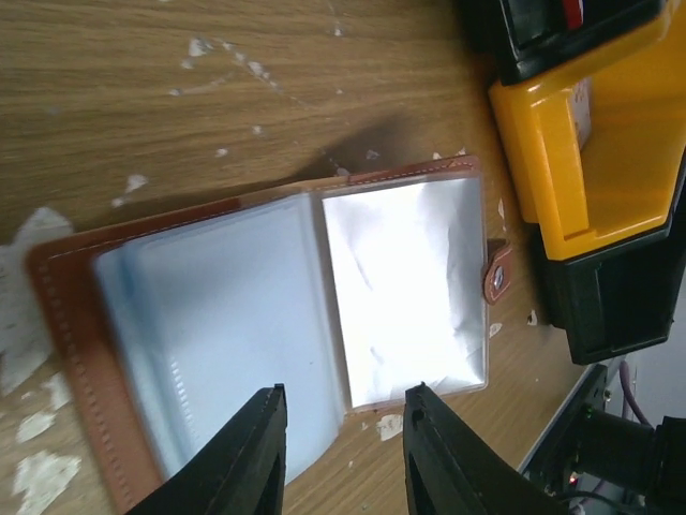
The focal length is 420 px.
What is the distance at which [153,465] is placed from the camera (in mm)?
124

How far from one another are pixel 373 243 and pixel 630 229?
0.189 metres

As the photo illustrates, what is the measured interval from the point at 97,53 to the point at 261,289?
75 mm

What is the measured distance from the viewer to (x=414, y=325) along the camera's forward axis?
0.166 m

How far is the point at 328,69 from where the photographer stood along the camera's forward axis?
15.6 centimetres

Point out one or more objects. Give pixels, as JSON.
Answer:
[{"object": "yellow bin", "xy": [579, 161]}]

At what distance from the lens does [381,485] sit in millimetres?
209

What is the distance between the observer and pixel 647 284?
323 millimetres

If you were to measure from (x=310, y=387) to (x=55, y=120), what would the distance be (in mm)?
109

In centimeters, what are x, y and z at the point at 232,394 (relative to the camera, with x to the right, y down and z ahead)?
(-3.3, 4.0, 12.7)

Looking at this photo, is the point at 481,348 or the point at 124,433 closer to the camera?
the point at 124,433

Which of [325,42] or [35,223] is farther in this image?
[325,42]

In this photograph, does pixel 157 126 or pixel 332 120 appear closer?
pixel 157 126

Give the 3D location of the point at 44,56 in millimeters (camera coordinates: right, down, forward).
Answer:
(-68, -47, 96)

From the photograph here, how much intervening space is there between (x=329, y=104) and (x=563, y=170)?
5.59 inches

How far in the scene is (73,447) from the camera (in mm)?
109

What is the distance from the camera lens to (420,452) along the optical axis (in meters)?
0.081

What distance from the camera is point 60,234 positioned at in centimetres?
10.2
